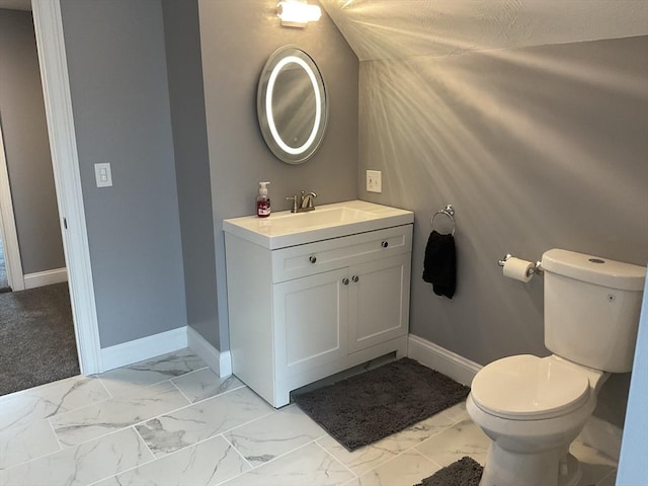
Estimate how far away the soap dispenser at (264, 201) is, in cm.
268.2
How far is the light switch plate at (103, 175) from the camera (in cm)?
269.5
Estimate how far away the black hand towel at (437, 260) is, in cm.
259.2
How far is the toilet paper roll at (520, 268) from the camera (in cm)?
220.9
